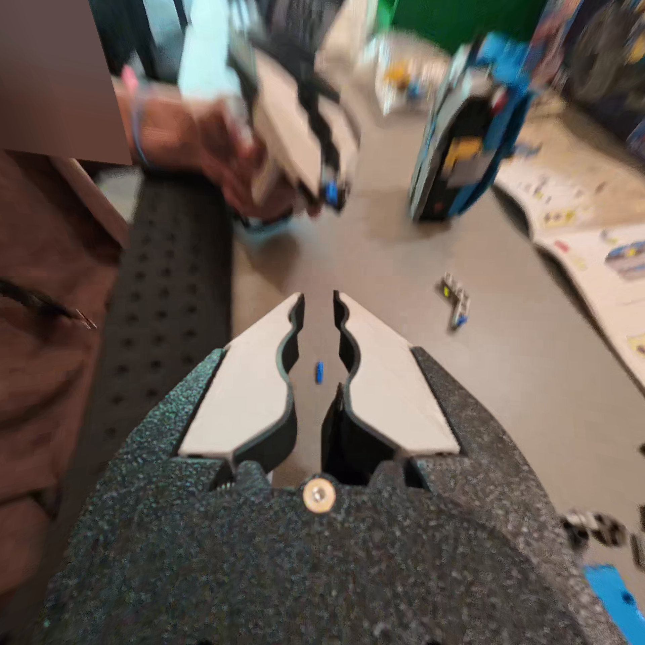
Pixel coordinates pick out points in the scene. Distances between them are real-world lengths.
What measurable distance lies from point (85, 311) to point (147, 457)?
10.67 inches

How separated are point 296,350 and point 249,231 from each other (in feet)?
0.711

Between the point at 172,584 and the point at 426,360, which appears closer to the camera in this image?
the point at 172,584

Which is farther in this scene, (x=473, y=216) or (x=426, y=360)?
(x=473, y=216)

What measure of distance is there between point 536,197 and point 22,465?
0.488 meters

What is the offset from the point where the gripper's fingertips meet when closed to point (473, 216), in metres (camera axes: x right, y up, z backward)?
(0.160, 0.096, -0.132)

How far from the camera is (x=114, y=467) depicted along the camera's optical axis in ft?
0.200

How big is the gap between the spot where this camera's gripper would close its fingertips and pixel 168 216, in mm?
215

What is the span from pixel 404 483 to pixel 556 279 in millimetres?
278

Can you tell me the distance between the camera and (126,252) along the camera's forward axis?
0.251 meters

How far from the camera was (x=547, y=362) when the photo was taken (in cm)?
21.1

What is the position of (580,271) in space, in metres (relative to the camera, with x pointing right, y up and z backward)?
(0.222, 0.044, -0.233)

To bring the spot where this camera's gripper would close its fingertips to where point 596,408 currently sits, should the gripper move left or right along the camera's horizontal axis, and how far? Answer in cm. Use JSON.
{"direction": "right", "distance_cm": 19.7}

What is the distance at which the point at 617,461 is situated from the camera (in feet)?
0.585

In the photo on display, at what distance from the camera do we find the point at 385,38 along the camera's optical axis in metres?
0.363

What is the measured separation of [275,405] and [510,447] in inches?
2.29

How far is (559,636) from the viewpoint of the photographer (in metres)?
0.037

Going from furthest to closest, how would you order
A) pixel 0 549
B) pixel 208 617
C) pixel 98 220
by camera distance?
1. pixel 98 220
2. pixel 0 549
3. pixel 208 617

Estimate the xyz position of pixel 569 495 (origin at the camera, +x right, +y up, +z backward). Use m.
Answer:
(0.156, -0.109, -0.171)

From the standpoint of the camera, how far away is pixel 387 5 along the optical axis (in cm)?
49.7

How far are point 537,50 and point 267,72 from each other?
0.486 meters

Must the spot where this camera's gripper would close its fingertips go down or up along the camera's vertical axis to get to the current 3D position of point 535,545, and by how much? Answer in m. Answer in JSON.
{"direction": "down", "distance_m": 0.055}

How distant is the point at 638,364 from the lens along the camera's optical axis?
204 millimetres

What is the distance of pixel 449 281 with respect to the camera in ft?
0.770

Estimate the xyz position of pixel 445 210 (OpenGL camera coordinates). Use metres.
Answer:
(0.122, 0.111, -0.268)

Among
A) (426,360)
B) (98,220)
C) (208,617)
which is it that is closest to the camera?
(208,617)

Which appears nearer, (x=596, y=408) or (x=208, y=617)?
(x=208, y=617)
